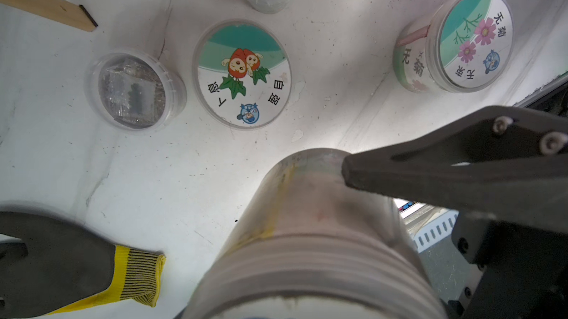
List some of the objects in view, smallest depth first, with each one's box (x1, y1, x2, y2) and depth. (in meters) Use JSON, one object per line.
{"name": "round printed lid", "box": [193, 21, 292, 129], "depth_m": 0.201}
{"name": "open plastic container", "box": [84, 48, 187, 134], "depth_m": 0.224}

